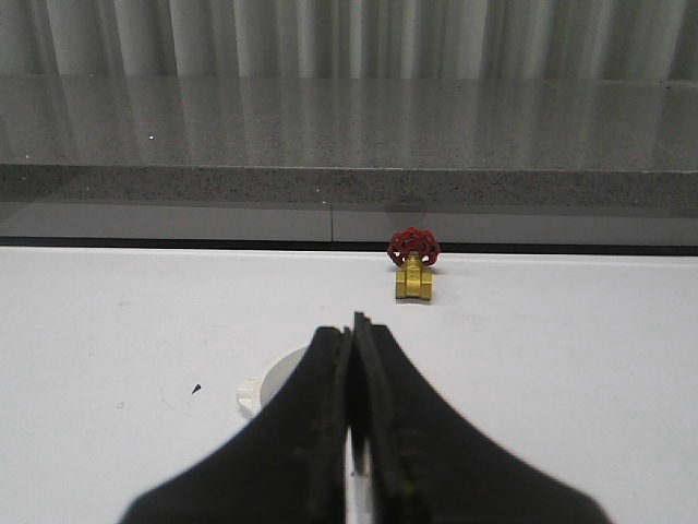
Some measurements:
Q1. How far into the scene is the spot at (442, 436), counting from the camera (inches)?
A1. Roughly 3.0 in.

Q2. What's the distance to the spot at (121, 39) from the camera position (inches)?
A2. Depth: 42.7 in.

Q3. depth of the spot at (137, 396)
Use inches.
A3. Approximately 15.1 in.

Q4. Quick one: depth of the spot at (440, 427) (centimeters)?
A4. It's roughly 7.8 cm from the lens.

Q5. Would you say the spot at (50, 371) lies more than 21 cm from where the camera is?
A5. Yep

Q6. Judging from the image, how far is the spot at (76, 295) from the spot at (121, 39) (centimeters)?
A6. Looks like 75.7 cm.

